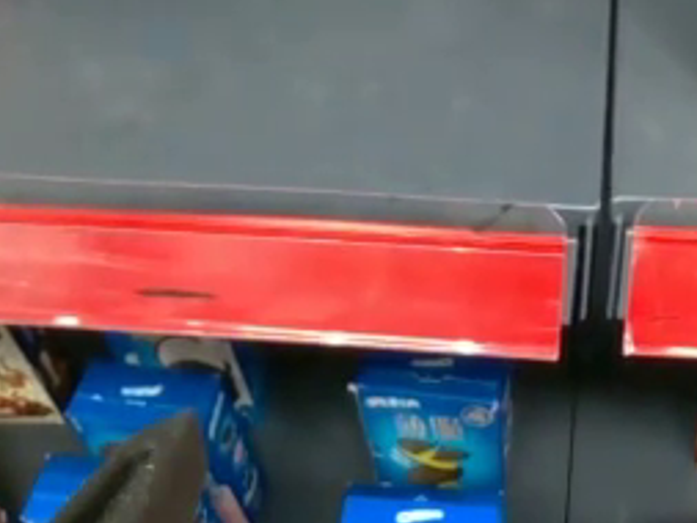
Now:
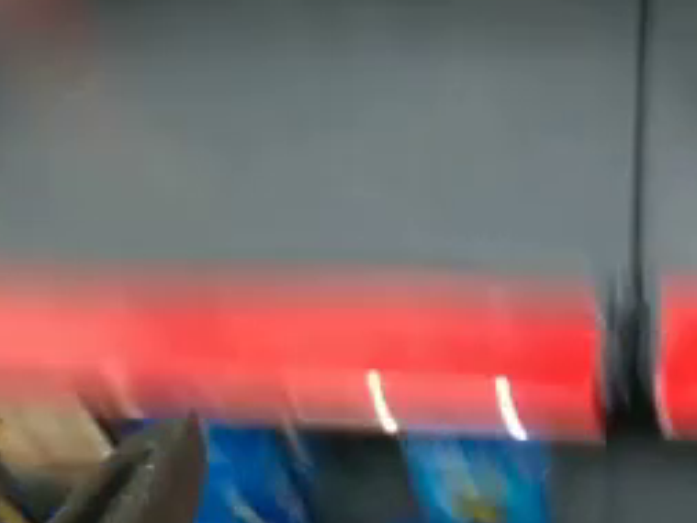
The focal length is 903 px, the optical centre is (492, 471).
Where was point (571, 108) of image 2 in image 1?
[536, 26]
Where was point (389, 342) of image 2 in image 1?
[336, 269]
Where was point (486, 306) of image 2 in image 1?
[440, 232]
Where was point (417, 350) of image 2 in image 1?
[365, 279]
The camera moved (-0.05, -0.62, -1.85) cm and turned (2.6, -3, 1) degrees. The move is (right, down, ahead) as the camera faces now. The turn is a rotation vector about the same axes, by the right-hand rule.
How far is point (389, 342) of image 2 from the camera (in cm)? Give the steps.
Match in image 1: (336, 269)
Lens distortion: small
With the camera's turn undone = (336, 269) rotated by (-2.6, 3, -1) degrees = (382, 315)
Disparity in y = 315 - 342 = -27 px
Pixels from centre = 315 - 471 = -156 px
Depth = (focal length * move down - pixels from centre * move ahead) / disparity = (903 * (-0.62) - (-156) * (-1.85)) / (-27) = (-559.86 - 288.6) / (-27) = -848.46 / (-27) = 31.4 cm
